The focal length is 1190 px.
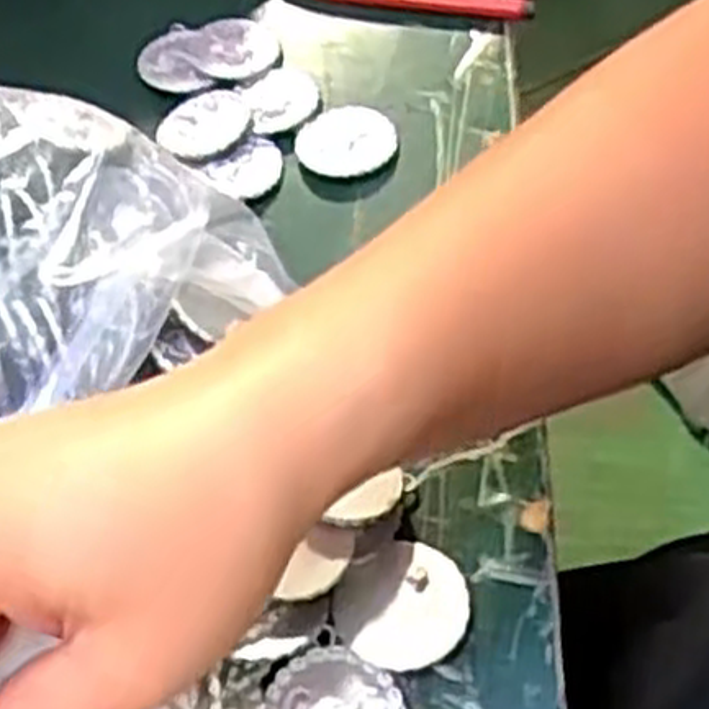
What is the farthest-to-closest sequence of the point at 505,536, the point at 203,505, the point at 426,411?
the point at 505,536 > the point at 426,411 > the point at 203,505

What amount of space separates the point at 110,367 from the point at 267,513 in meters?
0.12

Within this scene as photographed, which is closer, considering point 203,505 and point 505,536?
point 203,505

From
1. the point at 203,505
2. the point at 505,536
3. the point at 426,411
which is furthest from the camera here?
the point at 505,536

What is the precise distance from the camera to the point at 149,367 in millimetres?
346

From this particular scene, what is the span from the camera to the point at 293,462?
0.803 ft

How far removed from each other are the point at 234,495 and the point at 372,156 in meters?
0.22

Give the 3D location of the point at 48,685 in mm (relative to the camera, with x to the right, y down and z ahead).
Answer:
(-61, 65, 242)

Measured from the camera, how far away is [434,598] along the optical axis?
0.34 meters

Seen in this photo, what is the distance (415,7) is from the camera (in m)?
0.48

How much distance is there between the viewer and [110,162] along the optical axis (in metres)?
0.38

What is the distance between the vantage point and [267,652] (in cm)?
32.5

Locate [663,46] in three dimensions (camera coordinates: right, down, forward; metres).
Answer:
(0.085, -0.085, 0.323)

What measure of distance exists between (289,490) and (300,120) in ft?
0.76

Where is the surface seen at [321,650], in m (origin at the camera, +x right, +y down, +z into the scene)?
(-0.009, 0.080, 0.331)

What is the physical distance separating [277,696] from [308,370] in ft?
0.37

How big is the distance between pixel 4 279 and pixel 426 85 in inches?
7.35

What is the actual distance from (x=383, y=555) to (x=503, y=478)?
4.3 centimetres

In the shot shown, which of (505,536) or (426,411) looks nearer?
(426,411)

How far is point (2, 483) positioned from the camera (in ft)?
0.74

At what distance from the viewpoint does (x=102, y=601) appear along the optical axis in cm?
23.2

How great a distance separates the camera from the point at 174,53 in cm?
47.0
